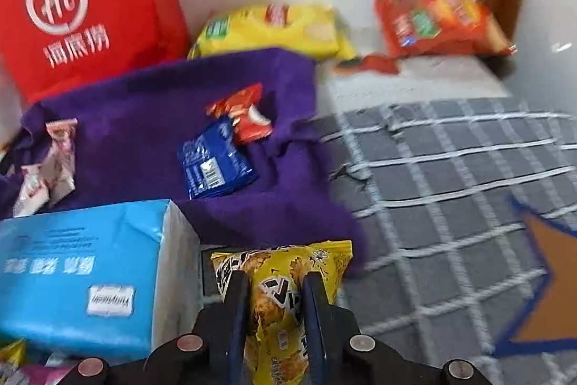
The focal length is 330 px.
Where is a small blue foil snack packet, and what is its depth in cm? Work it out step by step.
Location: (215, 169)
Endpoints: (185, 174), (237, 149)
Span in pixels = √((237 - 185)² + (174 - 149)²) = 58 px
True span ≈ 4.3 cm
Distance = focal length × true span / span in pixels = 330 × 4.3 / 58 = 24.5 cm
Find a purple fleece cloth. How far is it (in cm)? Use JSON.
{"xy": [136, 119], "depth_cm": 31.5}
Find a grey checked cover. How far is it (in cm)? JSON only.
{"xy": [429, 178], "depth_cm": 22.5}
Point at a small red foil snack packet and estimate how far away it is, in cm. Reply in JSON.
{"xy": [241, 106], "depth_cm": 25.8}
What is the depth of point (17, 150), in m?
0.29
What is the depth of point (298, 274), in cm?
11.9
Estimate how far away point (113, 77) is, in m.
0.33
